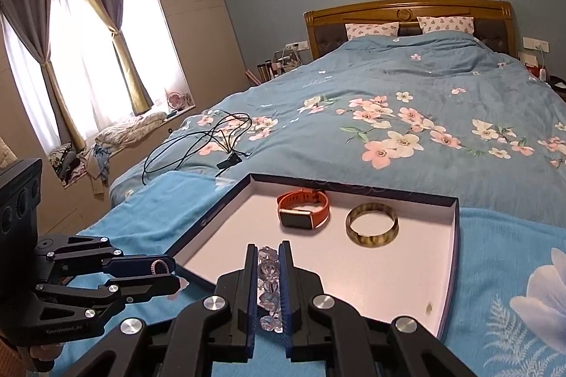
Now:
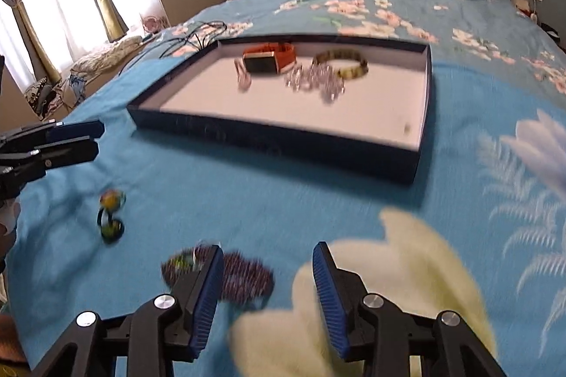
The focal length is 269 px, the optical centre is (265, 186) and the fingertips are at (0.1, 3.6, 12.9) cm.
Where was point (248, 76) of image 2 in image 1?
[284, 230]
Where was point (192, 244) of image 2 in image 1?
out of view
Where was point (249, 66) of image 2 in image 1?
[285, 220]
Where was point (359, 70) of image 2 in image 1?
[390, 233]
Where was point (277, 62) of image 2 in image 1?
[313, 220]
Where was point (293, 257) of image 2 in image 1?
out of view
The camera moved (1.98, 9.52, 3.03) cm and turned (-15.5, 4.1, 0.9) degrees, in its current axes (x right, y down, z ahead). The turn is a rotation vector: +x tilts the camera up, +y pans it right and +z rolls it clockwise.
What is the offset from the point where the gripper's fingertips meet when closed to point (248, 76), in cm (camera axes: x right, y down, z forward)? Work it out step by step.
In image 1: (284, 230)
Lens distortion: too large to triangulate
Depth: about 28.6 cm
Right of the camera: about -1.9 cm
Down from the camera: about -12.5 cm
Offset = (right, down, depth) - fingertips = (-1.9, -12.5, 28.6) - (0.1, 3.6, 12.9) = (-2.0, -16.1, 15.7) cm
Would the fingertips close on that exact spot? no
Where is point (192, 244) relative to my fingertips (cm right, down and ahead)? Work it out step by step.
In image 1: out of view, so can't triangulate
Depth: about 16.5 cm
Right of the camera: about -4.7 cm
Down from the camera: about 3.7 cm
Offset = (right, down, depth) - fingertips = (-4.7, 3.7, 16.5) - (0.1, 3.6, 12.9) = (-4.8, 0.1, 3.6) cm
Would the fingertips close on that exact spot? no
